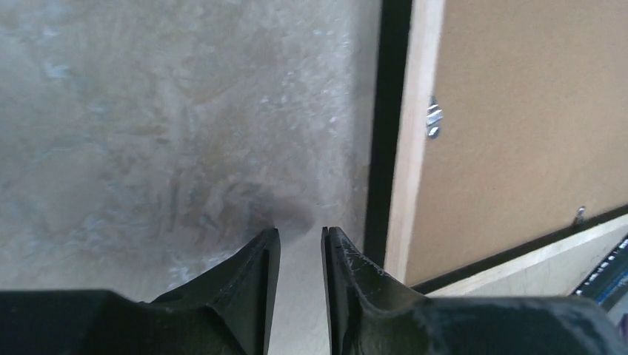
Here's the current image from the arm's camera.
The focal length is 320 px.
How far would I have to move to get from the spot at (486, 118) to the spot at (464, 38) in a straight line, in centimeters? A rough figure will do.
Roughly 5cm.
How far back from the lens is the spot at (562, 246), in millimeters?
Roughly 267mm.
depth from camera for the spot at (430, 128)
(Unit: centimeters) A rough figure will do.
Roughly 16cm.
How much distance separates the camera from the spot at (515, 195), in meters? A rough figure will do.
Roughly 0.22m.
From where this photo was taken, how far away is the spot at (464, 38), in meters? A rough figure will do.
Roughly 0.15m.
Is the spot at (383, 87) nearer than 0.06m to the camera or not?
Nope.
